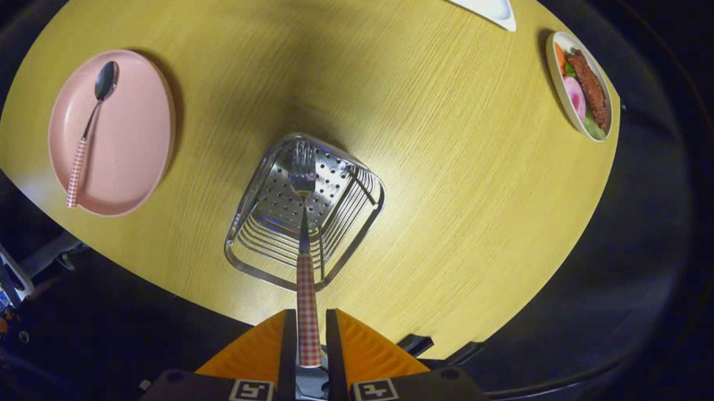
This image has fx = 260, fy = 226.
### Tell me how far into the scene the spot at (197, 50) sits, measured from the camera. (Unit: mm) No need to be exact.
181 millimeters

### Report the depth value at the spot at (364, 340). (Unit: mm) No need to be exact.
103 millimeters

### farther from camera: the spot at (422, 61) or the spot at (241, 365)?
the spot at (422, 61)

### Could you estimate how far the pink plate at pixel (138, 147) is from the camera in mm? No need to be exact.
195 millimeters

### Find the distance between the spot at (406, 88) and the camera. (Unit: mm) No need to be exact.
226 millimeters

